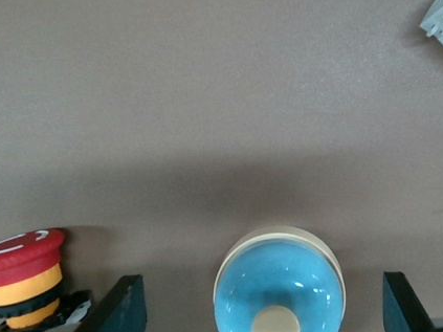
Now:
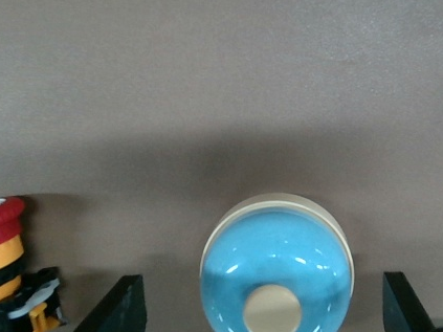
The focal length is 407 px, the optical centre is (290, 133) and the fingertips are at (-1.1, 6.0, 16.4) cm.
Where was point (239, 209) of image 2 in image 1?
[247, 240]
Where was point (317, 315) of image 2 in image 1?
out of view
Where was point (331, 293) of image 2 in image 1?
[325, 313]
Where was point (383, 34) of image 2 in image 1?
[369, 90]
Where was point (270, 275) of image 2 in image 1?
[273, 298]
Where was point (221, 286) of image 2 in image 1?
[232, 307]
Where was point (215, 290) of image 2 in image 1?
[227, 311]
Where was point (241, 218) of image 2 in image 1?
[248, 248]
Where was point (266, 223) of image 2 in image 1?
[269, 253]
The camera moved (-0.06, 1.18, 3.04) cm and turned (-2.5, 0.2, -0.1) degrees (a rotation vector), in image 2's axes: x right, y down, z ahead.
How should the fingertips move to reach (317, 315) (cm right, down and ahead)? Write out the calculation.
Same point in image 1: out of view, so can't triangulate
Depth ≈ 14.4 cm
Right of the camera = (x − centre x) × depth / focal length = (317 − 290) × 14.4 / 407 = 1.0 cm
Down from the camera = (y − centre y) × depth / focal length = (315 − 133) × 14.4 / 407 = 6.4 cm
From the fingertips = (right, down, depth) − fingertips = (1.0, 6.4, 14.4) − (-1.1, 6.0, 16.4) = (2.1, 0.4, -2.0) cm
Would the fingertips close on that exact spot? maybe
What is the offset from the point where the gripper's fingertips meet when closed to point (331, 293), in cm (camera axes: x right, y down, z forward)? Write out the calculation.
Same point in image 1: (325, 313)
Lens distortion: small
Corrected for the turn = (325, 313) rotated by (2.5, -0.2, 0.1) degrees = (323, 292)
Parallax in x = 323 − 331 = -8 px, too small to triangulate
Depth ≈ 14.6 cm
Right of the camera = (x − centre x) × depth / focal length = (331 − 290) × 14.6 / 407 = 1.5 cm
Down from the camera = (y − centre y) × depth / focal length = (293 − 133) × 14.6 / 407 = 5.7 cm
From the fingertips = (right, down, depth) − fingertips = (1.5, 5.7, 14.6) − (-1.1, 6.0, 16.4) = (2.6, -0.3, -1.8) cm
Would the fingertips close on that exact spot? maybe
